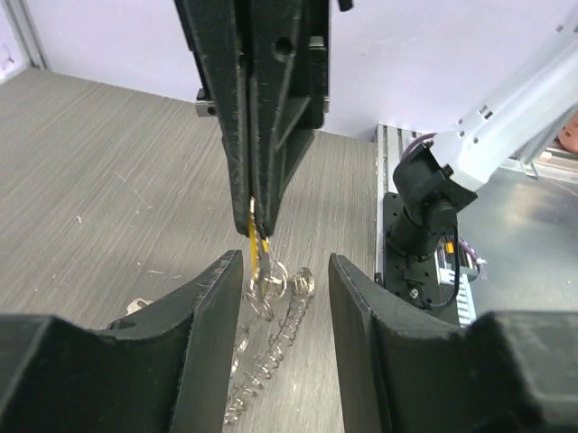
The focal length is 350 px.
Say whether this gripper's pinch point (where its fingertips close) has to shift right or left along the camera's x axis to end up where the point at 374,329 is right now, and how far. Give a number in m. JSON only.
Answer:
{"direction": "right", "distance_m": 0.019}

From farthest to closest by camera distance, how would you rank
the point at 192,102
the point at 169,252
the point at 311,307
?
the point at 192,102
the point at 169,252
the point at 311,307

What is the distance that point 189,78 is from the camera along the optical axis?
715 millimetres

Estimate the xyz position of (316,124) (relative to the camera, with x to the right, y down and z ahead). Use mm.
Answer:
(16, -54, 204)

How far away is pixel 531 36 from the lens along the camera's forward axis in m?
0.57

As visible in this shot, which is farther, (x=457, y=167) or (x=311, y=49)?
(x=457, y=167)

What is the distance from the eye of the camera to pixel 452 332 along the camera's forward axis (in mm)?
43

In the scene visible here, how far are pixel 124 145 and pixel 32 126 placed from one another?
0.16 meters

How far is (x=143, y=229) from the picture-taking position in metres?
0.47

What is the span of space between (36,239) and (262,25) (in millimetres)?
432

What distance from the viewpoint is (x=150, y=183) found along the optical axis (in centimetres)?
52.6

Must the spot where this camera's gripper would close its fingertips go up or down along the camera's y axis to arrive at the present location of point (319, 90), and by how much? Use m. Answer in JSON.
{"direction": "up", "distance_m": 0.086}

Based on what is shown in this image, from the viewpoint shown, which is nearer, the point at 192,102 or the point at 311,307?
the point at 311,307

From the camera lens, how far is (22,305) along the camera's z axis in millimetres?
377

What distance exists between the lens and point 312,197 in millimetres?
552

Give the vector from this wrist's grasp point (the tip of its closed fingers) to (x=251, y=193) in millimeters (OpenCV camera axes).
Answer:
(-15, -28, 14)

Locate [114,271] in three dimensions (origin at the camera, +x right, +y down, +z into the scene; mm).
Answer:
(-208, 63, 419)

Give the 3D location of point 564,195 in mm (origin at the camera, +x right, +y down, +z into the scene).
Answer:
(505, -42, 641)

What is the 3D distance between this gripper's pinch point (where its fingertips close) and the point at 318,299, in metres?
0.29

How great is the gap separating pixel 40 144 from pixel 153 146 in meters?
0.17

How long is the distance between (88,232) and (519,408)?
50.5 cm

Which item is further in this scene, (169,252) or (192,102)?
(192,102)

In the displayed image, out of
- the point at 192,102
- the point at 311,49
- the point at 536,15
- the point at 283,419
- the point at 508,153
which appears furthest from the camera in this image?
the point at 192,102

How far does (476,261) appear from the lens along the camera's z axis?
501mm

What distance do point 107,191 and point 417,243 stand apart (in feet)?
1.42

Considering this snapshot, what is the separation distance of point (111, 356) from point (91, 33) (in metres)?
0.83

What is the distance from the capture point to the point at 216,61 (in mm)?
150
